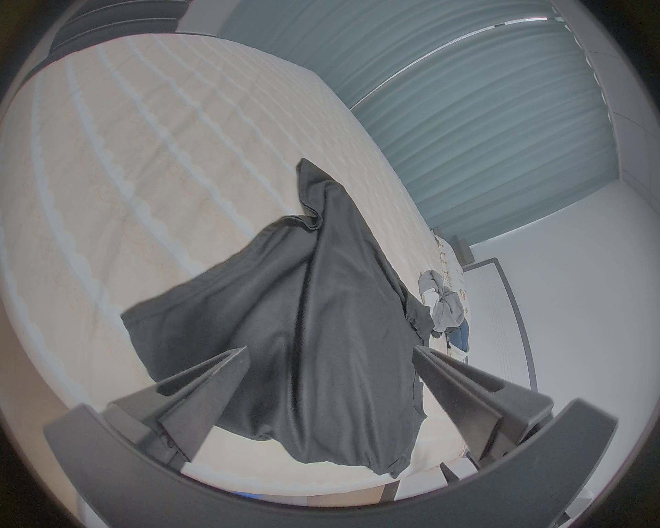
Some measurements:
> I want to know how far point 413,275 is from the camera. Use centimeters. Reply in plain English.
The depth is 55.5 cm.
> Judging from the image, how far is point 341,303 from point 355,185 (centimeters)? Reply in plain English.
The distance is about 34.0 cm.
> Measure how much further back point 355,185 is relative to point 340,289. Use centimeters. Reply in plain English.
Just about 19.4 cm.
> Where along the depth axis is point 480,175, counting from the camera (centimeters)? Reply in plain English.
It's roughly 110.9 cm from the lens.
